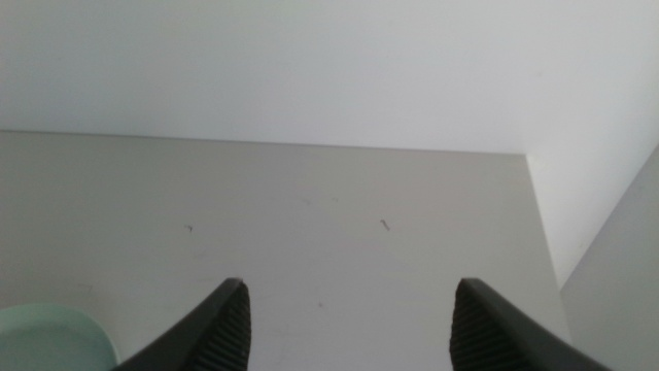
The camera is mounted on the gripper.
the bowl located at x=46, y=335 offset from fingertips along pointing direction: 25.0 cm
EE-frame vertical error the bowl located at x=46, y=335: 20.5 cm down
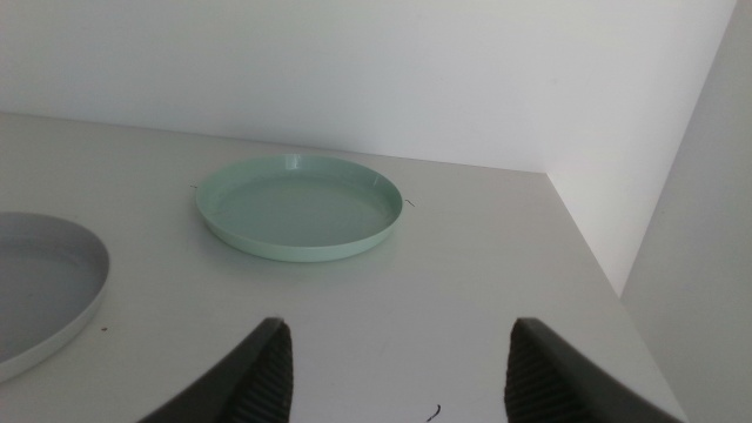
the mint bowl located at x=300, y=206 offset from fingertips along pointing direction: 37.2 cm
